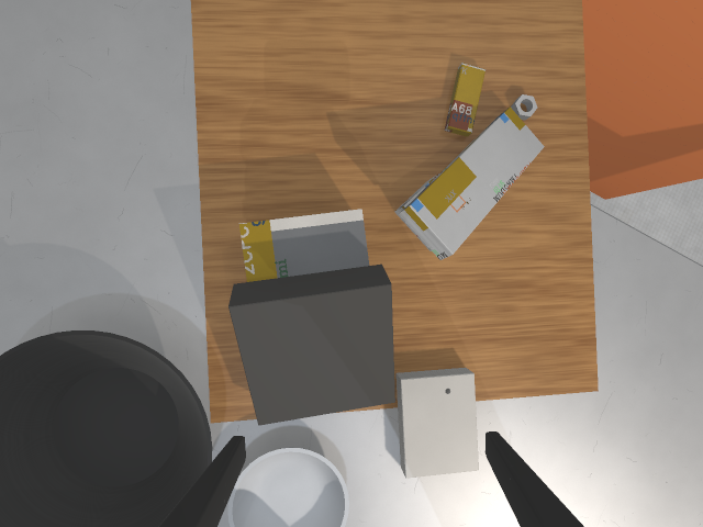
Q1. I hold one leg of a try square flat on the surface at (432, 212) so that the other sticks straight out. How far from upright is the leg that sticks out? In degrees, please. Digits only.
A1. 22

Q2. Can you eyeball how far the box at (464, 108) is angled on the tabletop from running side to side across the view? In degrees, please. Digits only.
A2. 77

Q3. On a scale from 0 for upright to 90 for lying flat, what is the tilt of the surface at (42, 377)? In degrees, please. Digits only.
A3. 36

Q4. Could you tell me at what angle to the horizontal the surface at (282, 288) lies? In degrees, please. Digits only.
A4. 64

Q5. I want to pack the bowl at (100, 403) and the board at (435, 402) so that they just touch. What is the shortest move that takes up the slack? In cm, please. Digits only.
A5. 13

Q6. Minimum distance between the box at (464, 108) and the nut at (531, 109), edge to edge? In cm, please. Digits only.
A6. 3

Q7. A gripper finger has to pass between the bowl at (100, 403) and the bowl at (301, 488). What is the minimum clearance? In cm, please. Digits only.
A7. 3

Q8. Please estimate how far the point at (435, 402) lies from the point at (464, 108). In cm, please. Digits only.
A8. 22

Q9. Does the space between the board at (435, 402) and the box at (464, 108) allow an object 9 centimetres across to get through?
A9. yes

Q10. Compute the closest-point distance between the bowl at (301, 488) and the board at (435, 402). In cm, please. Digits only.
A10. 4

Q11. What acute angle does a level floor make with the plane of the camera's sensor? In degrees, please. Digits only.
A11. 6

